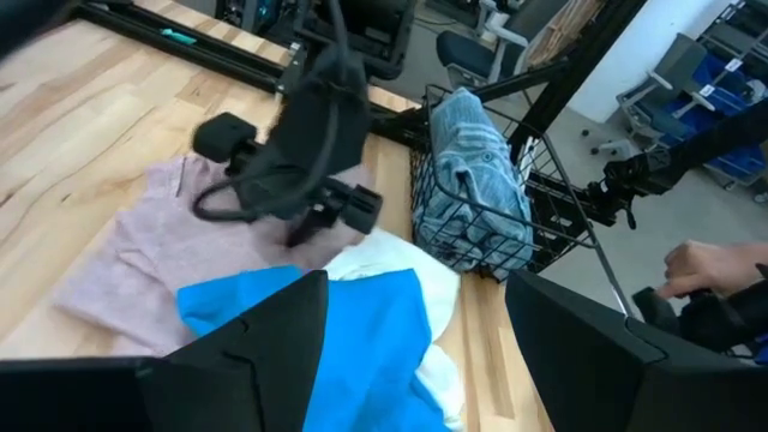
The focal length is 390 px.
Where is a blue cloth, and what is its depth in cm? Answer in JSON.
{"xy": [465, 238], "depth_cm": 48.7}
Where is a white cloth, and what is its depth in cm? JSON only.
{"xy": [385, 253], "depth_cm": 43.3}
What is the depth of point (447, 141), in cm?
51.7
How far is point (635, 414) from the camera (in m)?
0.06
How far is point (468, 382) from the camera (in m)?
0.41
